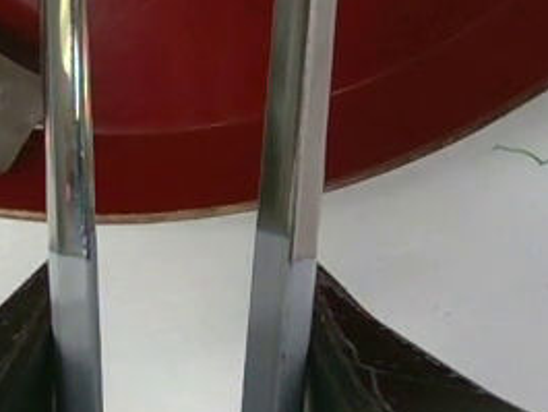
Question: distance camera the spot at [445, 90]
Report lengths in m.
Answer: 0.199

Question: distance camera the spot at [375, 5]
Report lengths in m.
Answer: 0.202

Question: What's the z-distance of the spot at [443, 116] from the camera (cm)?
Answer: 19.6

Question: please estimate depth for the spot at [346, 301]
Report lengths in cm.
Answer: 11.8

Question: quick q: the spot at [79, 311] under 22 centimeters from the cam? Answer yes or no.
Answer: Yes.

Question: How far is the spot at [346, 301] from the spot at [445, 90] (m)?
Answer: 0.094

